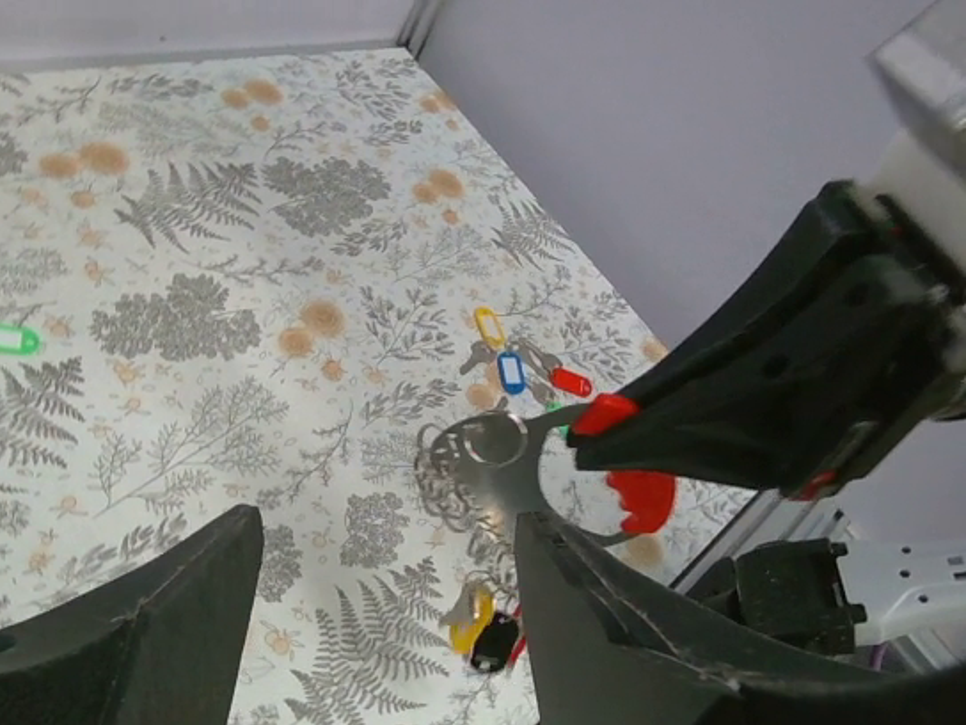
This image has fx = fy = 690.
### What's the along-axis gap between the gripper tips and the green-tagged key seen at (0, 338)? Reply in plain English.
281 mm ahead.

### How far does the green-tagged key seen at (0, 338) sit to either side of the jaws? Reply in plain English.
Approximately 278 mm to the left.

